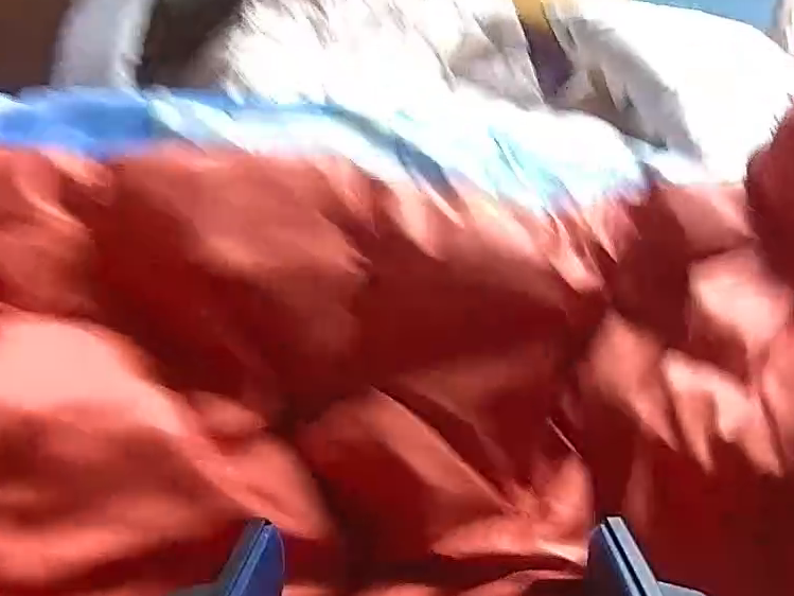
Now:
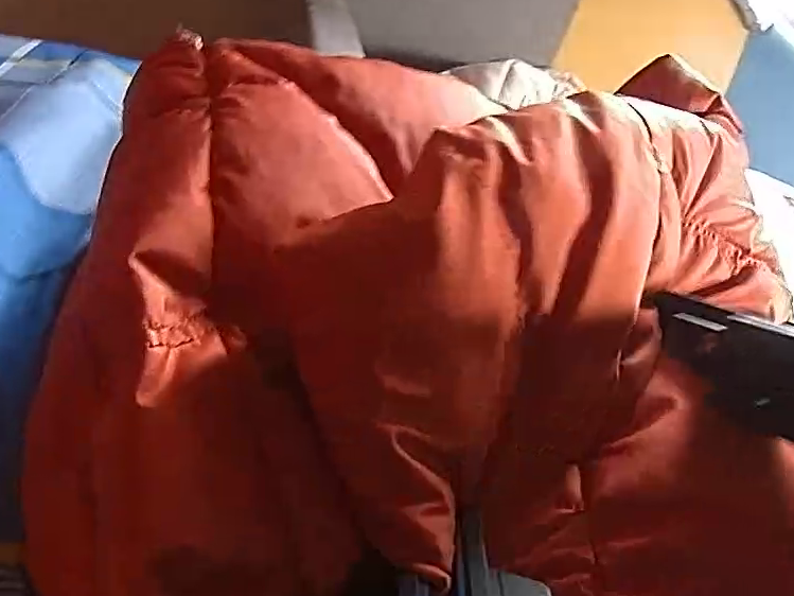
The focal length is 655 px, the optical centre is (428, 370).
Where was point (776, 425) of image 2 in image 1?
moved
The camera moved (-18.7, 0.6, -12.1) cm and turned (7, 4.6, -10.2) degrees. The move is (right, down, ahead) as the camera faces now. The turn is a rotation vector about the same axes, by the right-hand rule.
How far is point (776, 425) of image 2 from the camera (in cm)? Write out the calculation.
Same point in image 1: it moved, so can't triangulate
Estimated depth ≈ 11.5 cm
